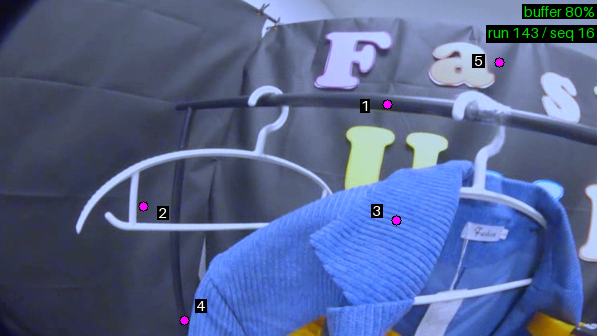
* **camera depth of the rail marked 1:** 238 mm
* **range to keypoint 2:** 842 mm
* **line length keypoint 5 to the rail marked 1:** 903 mm
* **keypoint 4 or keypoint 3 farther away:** keypoint 4
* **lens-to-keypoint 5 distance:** 687 mm
